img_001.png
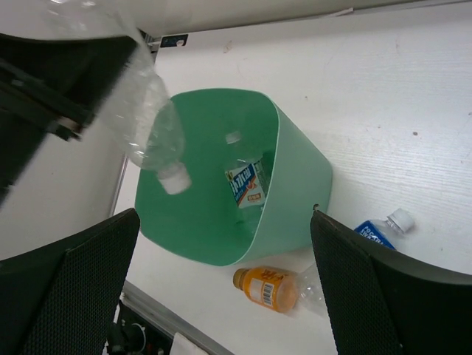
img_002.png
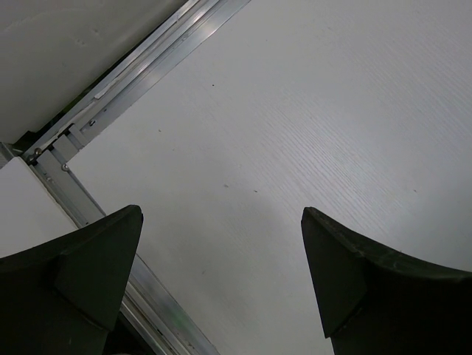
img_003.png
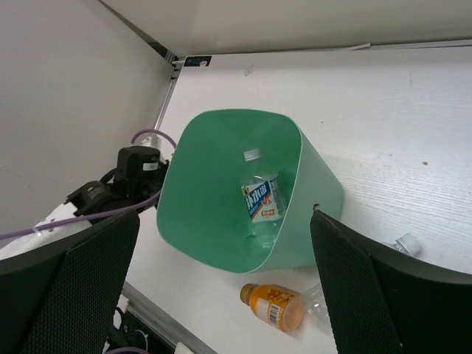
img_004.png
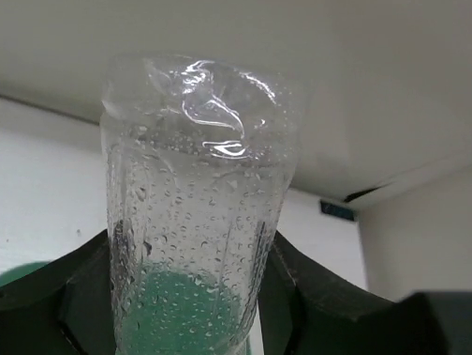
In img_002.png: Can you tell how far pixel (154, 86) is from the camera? around 14.1 inches
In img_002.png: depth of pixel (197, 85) around 14.0 inches
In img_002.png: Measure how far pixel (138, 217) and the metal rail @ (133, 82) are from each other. around 11.2 inches
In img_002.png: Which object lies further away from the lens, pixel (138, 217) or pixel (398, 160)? pixel (398, 160)
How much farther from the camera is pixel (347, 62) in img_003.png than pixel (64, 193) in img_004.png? 4.3 inches
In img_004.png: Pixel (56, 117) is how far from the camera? around 20.8 inches
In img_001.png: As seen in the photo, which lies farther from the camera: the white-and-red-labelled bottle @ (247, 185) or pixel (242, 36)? pixel (242, 36)
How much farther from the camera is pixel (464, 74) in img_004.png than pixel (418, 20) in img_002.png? 6.4 inches
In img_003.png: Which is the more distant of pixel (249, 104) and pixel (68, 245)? pixel (249, 104)
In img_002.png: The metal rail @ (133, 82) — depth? around 14.9 inches
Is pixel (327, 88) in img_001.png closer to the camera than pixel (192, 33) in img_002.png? nope
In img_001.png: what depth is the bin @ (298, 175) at around 14.0 inches
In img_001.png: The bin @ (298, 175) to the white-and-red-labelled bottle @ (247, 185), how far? around 5.8 inches
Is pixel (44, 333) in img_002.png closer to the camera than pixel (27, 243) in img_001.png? yep
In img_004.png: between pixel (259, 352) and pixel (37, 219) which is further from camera pixel (259, 352)
